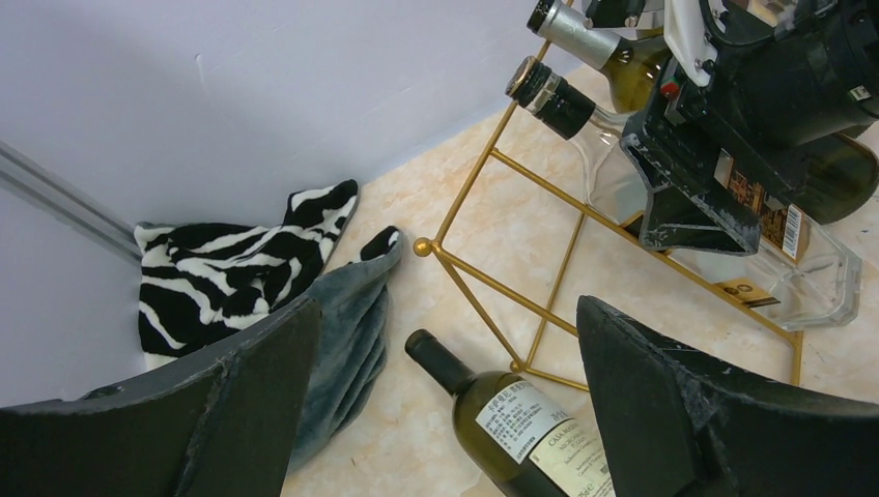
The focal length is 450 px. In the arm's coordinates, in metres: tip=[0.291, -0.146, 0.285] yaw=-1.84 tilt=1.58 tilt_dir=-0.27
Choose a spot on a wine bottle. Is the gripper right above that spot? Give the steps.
Wine bottle: pixel (627, 59)
Where the gripper would land: (566, 462)
Offset right in the picture: about 0.112 m
Offset up in the picture: about 0.252 m
Picture right, in the arm's axes = (cos(yaw), sin(yaw)) = (cos(-1.84), sin(-1.84)) = (-0.266, -0.964)
Picture up, in the arm's axes = (-sin(yaw), cos(yaw)) = (0.964, -0.266)
Move = offset right * picture right + offset up * picture up = 0.112 * (-0.266, -0.964) + 0.252 * (0.964, -0.266) = (0.213, -0.175) m
Target = tip + move = (0.291, -0.146) + (0.213, -0.175) = (0.504, -0.321) m
Distance to move = sqrt(0.213^2 + (-0.175)^2) = 0.276 m
Lined up (within 0.02 m)? 0.276 >= 0.02, so no
